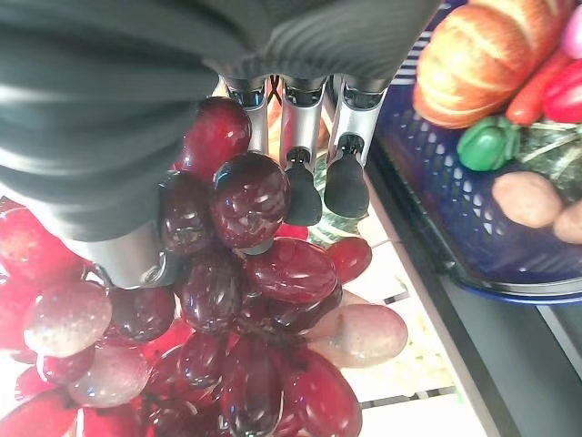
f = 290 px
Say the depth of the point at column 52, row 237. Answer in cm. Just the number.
9.7
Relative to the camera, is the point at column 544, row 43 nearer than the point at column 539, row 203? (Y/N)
Y.
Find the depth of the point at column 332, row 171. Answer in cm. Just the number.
13.0
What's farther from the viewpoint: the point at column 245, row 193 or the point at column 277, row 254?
point at column 277, row 254
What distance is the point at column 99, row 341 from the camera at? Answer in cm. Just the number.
10.4
